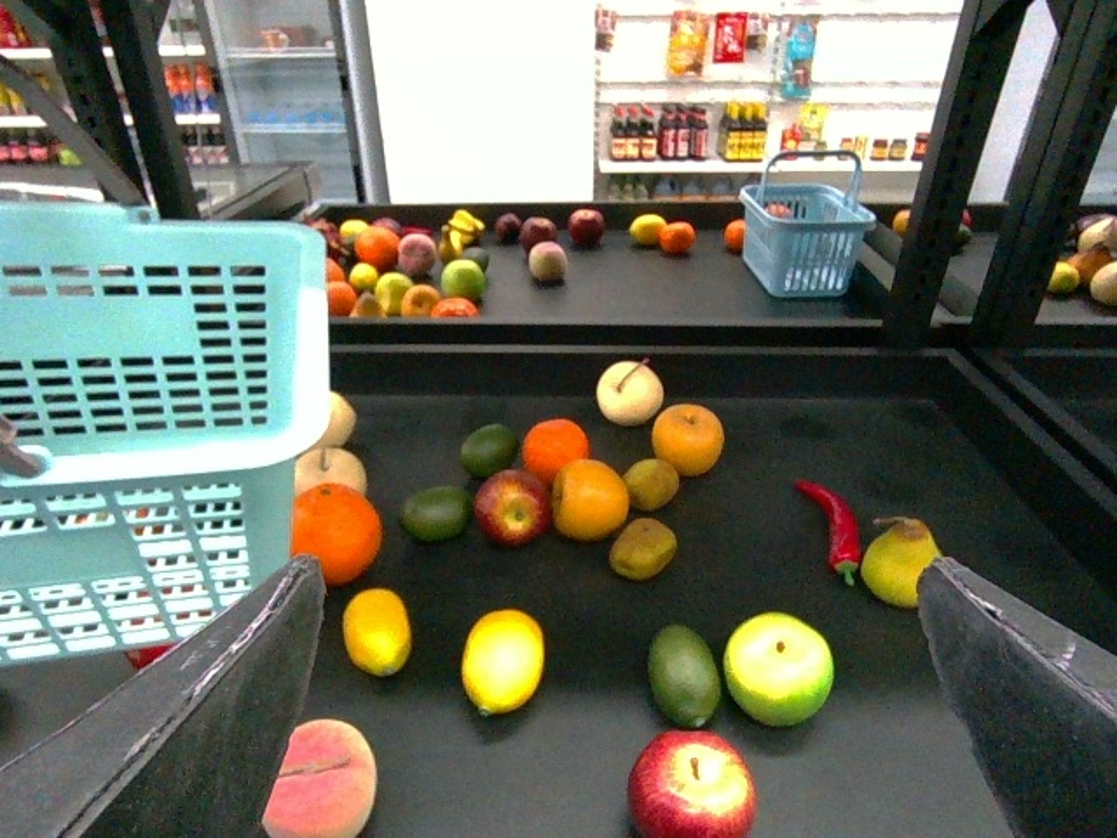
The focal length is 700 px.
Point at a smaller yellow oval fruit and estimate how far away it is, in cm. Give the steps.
Position in the image: (379, 631)
Opposite edges: (376, 589), (376, 676)
Span in the image = 676 − 589 = 87 px
True span ≈ 7.5 cm
Depth = focal length × true span ÷ span in the image = 700 × 7.5 ÷ 87 = 60.3 cm
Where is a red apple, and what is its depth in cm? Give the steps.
Position in the image: (692, 786)
Opposite edges: (629, 783), (753, 783)
Span in the image = 753 − 629 = 124 px
True span ≈ 8.3 cm
Depth = focal length × true span ÷ span in the image = 700 × 8.3 ÷ 124 = 46.9 cm
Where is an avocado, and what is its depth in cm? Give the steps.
Position in the image: (685, 674)
Opposite edges: (650, 676), (719, 676)
Span in the image = 719 − 650 = 69 px
True span ≈ 5.6 cm
Depth = focal length × true span ÷ span in the image = 700 × 5.6 ÷ 69 = 56.8 cm
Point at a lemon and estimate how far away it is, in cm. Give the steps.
Position in the image: (505, 660)
Opposite edges: (503, 610), (503, 714)
Span in the image = 714 − 610 = 104 px
True span ≈ 8.4 cm
Depth = focal length × true span ÷ span in the image = 700 × 8.4 ÷ 104 = 56.5 cm
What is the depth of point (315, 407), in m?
0.339
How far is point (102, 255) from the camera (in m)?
0.503
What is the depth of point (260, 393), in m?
0.602
